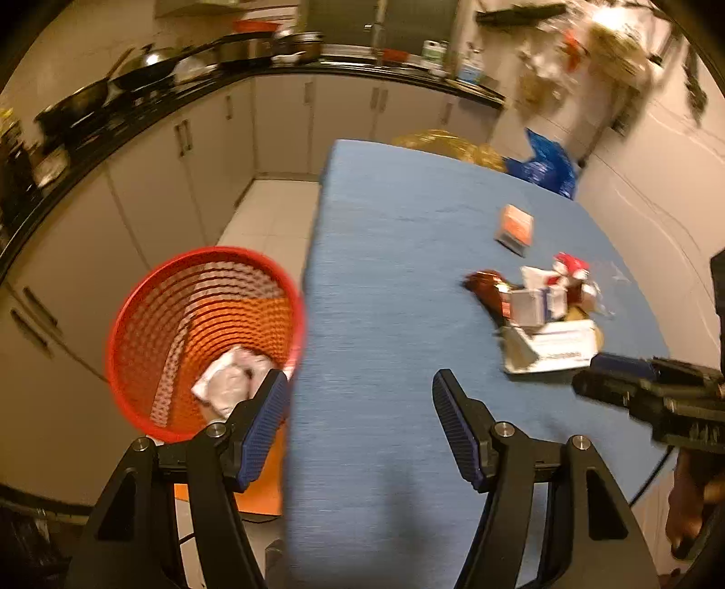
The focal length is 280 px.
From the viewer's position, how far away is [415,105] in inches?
49.54

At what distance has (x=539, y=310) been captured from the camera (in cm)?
22.5

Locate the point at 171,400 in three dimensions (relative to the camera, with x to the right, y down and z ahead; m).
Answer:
(-0.230, 0.122, 0.267)

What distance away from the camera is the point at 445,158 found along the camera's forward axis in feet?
1.745

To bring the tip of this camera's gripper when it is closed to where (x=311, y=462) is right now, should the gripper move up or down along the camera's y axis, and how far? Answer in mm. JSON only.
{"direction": "down", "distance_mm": 79}

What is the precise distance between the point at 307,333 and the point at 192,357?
21.8 cm

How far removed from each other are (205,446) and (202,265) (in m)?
0.266

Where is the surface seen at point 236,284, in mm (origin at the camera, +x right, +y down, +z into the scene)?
(-144, -19, 300)

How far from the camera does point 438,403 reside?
0.108m

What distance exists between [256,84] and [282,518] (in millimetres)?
1774

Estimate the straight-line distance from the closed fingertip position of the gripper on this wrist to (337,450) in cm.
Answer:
8.9

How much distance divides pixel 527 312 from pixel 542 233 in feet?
0.925

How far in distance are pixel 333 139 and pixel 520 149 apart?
1.055 meters

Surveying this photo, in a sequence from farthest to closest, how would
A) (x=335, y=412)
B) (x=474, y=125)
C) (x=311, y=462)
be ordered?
(x=474, y=125) → (x=335, y=412) → (x=311, y=462)

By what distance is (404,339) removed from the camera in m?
0.246

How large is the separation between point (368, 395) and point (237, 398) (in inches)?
7.57

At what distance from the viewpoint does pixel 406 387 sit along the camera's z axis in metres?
0.217

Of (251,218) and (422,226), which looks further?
(251,218)

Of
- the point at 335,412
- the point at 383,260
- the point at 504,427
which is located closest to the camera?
the point at 504,427

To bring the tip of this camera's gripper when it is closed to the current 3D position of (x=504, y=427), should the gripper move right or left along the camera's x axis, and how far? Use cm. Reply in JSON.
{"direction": "right", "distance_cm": 4.6}

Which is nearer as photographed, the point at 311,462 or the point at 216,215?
the point at 311,462

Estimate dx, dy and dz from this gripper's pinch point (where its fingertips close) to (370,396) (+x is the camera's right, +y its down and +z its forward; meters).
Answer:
(0.008, 0.039, 0.078)

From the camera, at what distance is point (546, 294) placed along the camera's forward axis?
0.233 m

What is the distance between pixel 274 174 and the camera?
1.650 metres

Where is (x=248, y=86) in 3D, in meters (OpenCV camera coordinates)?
(-0.610, -1.163, 1.081)

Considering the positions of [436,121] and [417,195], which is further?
[436,121]

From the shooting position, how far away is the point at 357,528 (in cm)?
14.4
